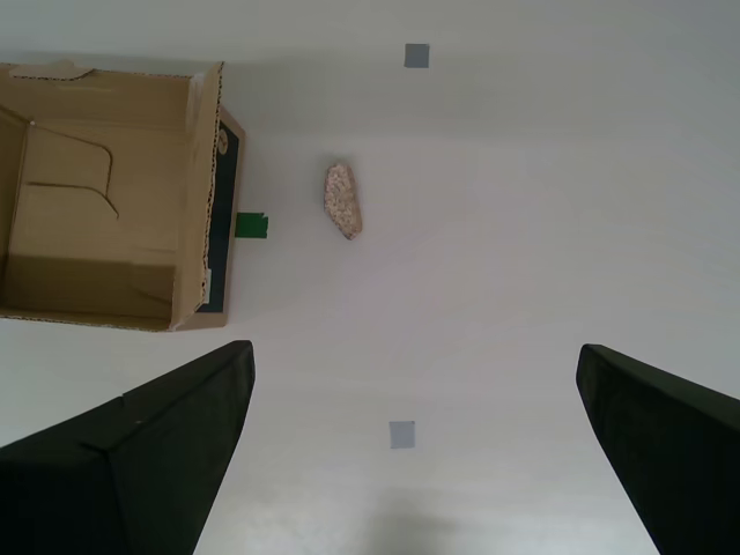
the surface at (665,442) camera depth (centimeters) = 7.8
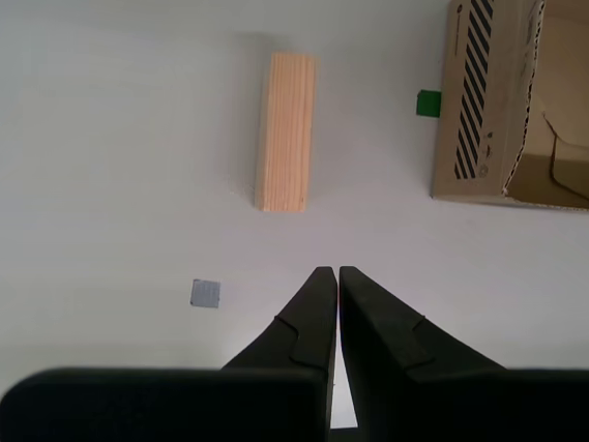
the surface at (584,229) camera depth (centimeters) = 43.8
